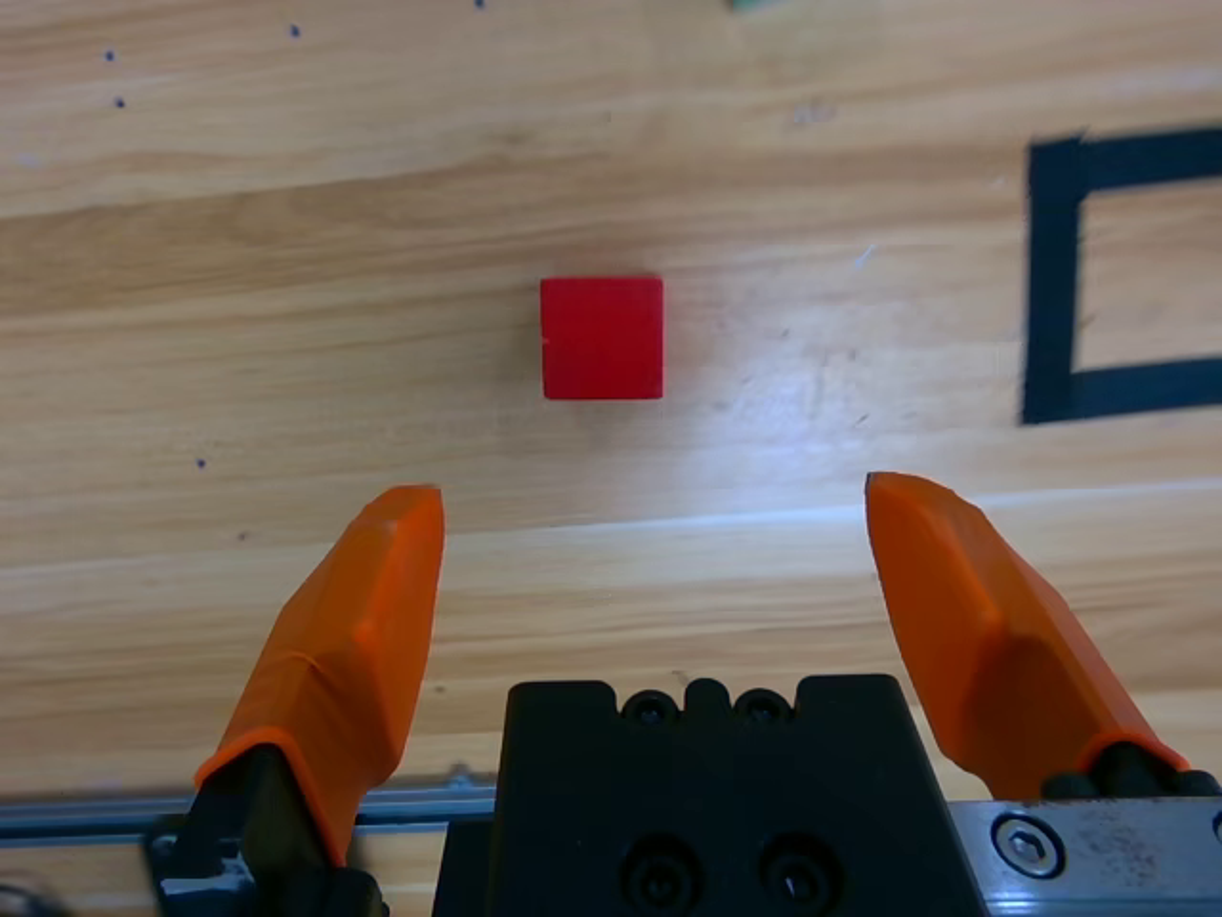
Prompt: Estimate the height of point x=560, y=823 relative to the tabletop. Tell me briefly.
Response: Its height is 23.3 cm.

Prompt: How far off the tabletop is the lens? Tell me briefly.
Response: The camera is at 29.0 cm.

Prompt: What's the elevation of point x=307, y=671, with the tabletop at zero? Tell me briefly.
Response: It's 20.8 cm up.

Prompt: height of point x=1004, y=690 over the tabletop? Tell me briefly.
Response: Its height is 20.0 cm.

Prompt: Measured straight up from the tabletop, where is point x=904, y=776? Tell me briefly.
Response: Its height is 22.8 cm.

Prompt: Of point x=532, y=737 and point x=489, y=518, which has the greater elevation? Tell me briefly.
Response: Point x=532, y=737 is higher.

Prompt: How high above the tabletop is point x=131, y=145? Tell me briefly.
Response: It's 0.0 cm up.

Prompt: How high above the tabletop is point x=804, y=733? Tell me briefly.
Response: It's 22.3 cm up.

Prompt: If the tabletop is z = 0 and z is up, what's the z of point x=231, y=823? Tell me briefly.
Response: Its height is 22.9 cm.

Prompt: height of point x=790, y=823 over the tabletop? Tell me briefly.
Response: Its height is 23.3 cm.

